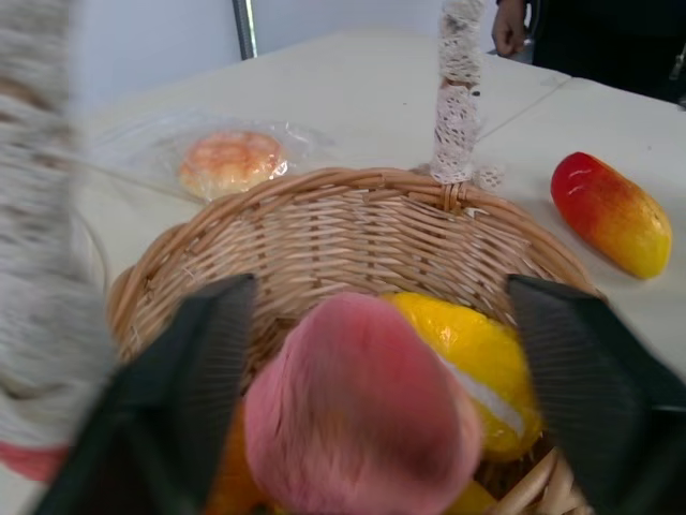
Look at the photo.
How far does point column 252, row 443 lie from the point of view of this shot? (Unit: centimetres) About 13.8 cm.
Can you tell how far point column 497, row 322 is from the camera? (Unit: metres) About 0.201 m.
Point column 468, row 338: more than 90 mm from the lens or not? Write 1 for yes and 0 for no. 1
